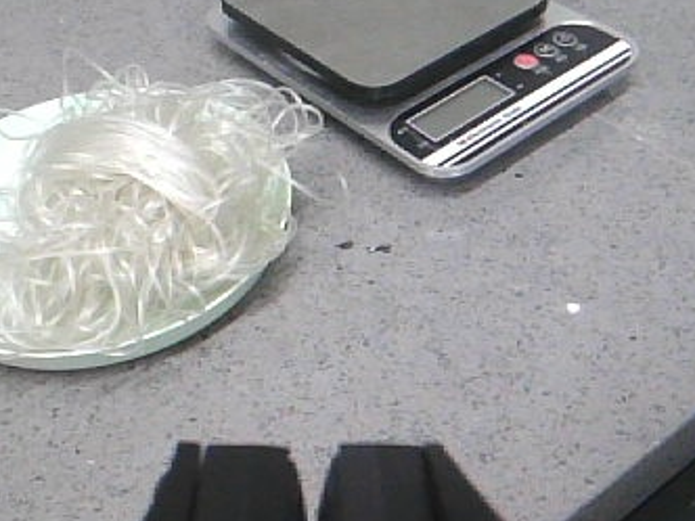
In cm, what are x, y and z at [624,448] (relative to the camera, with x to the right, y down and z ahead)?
(10.2, 7.0, 38.2)

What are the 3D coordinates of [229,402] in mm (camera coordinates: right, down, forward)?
(-47, 57, 408)

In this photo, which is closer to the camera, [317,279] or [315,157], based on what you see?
[317,279]

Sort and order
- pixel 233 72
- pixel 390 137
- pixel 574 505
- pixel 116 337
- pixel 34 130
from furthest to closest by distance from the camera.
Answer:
1. pixel 233 72
2. pixel 34 130
3. pixel 390 137
4. pixel 116 337
5. pixel 574 505

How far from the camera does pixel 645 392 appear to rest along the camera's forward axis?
15.73 inches

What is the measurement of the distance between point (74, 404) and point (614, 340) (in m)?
0.22

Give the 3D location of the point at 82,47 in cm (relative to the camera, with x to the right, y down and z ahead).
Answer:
(-15.7, -12.7, 60.8)

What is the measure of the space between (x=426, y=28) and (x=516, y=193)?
0.346 feet

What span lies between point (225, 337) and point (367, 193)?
0.355ft

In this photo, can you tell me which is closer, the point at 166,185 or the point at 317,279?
the point at 166,185

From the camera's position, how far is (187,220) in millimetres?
410

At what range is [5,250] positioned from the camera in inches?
15.74

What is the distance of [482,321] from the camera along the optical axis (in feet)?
1.41

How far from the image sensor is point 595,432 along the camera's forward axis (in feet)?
1.27

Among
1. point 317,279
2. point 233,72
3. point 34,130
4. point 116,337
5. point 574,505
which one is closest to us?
point 574,505

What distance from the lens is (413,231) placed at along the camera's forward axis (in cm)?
47.3

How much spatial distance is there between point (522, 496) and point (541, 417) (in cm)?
3.7

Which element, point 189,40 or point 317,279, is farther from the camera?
point 189,40

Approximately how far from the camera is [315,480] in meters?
0.38

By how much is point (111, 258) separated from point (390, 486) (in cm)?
30.6

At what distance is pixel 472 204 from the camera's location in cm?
48.5

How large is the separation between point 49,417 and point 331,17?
25.8cm

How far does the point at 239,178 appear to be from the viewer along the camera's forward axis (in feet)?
1.39
